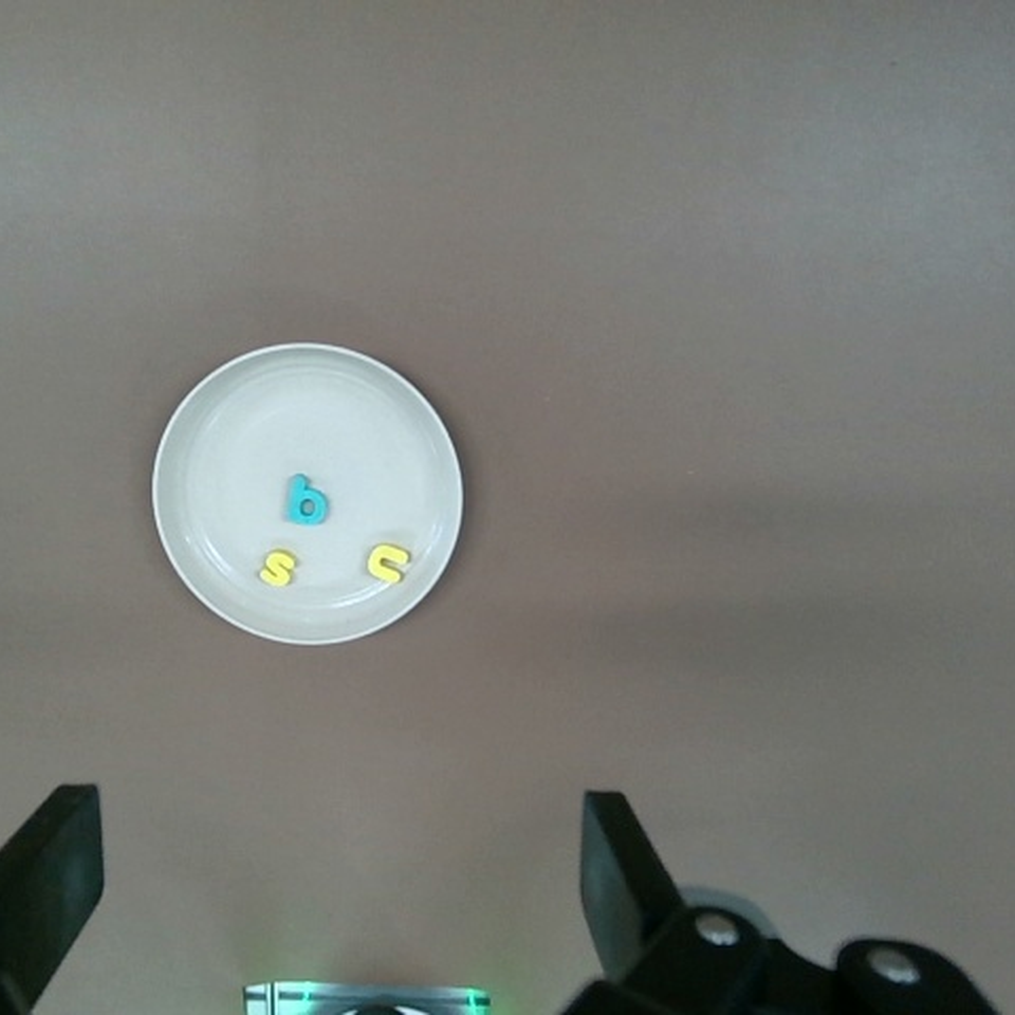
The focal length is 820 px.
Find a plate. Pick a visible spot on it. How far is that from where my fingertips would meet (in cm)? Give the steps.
Where the fingertips would meet: pixel (349, 808), depth ≈ 16.4 cm
Plate: pixel (305, 470), depth ≈ 54.1 cm
Ahead = object depth - fingertip depth = 54.1 - 16.4 = 37.7 cm
Right of the fingertips ≈ -5.3 cm
Down from the fingertips ≈ -8.6 cm
Distance = √(ahead² + right² + down²) = √(37.7² + (-5.3)² + (-8.6)²) = 39.0 cm
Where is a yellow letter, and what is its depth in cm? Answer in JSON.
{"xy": [385, 555], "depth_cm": 55.1}
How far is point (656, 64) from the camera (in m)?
0.481
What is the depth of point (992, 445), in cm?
53.4
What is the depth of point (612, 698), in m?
0.583
